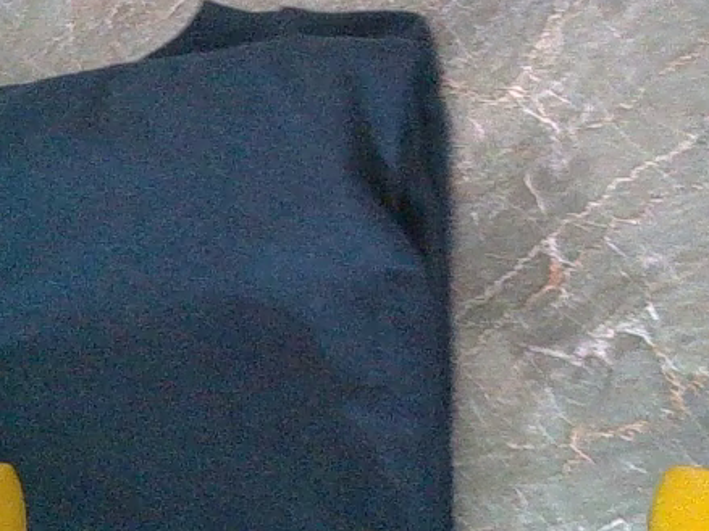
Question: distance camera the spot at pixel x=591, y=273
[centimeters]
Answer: Around 17.9 cm.

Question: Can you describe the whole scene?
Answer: A piece of dark blue fabric, apparently folded, lies on a grey-green surface with white and orange-brown veins. It fills much of the left side of the view, while the right side is mostly bare surface. Two yellow tips, likely the gripper's, show at the bottom corners.

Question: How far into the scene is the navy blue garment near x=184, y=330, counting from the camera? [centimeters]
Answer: Around 20.4 cm.

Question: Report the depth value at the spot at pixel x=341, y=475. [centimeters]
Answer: Around 20.0 cm.

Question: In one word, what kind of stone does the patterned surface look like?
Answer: Marble

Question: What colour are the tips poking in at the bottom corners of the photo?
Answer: The tips at the bottom corners are yellow.

